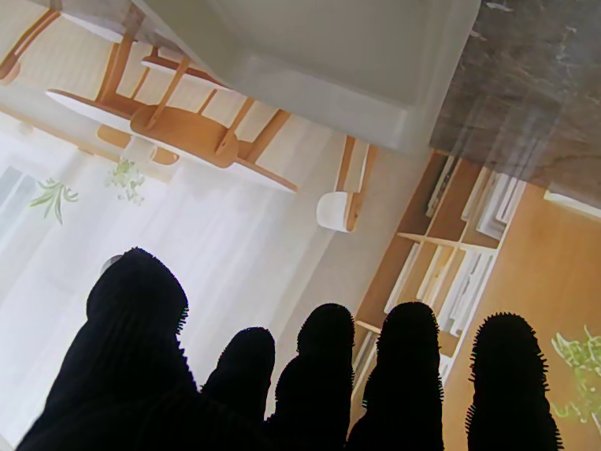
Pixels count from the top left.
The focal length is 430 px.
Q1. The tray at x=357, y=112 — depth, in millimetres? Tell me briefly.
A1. In this image, the depth of the tray at x=357, y=112 is roughly 419 mm.

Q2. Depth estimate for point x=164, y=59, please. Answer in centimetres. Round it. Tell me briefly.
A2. Point x=164, y=59 sits 63 cm from the camera.

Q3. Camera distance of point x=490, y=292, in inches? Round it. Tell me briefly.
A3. Point x=490, y=292 lies at roughly 18 in from the camera.

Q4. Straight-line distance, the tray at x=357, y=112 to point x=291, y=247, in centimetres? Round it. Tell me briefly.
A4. The tray at x=357, y=112 and point x=291, y=247 are 17 cm apart.

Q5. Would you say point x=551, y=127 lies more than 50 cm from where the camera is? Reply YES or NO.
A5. NO

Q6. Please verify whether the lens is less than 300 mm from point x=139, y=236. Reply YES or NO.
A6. NO

